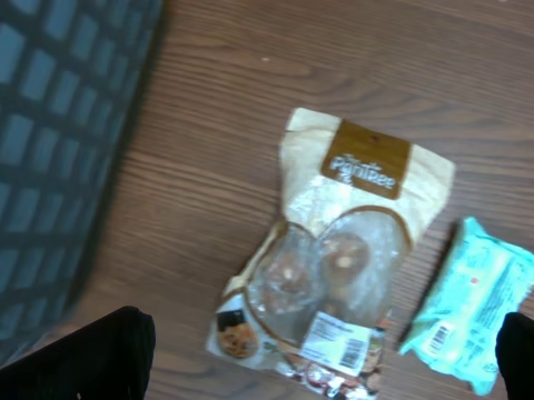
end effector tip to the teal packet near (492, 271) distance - 24.4 cm
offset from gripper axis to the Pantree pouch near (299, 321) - 1.7 cm left / 13.8 cm down
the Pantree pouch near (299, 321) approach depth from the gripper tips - 14.2 cm
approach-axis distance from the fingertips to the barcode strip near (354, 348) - 13.0 cm
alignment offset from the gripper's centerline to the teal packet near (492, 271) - 13.9 cm right / 10.9 cm down
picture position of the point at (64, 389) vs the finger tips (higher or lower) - lower
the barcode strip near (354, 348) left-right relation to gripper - right
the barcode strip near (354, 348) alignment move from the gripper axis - 2.6 cm right / 15.3 cm down
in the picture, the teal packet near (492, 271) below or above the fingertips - above
